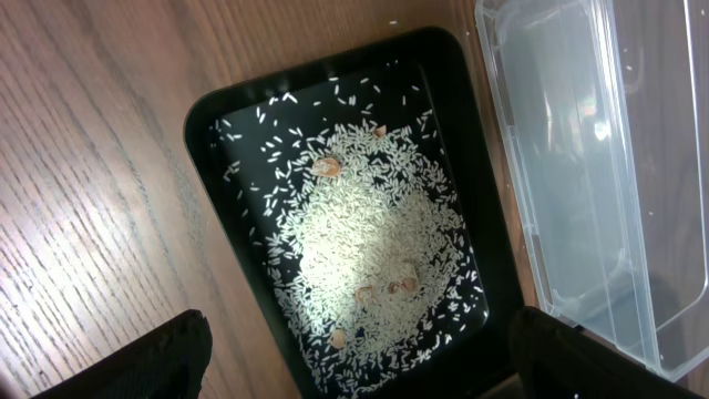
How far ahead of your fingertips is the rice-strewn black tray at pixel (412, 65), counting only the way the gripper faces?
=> Roughly 224mm
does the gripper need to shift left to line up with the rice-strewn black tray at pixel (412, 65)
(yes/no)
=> No
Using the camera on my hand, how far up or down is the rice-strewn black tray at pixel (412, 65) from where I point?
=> 43mm up
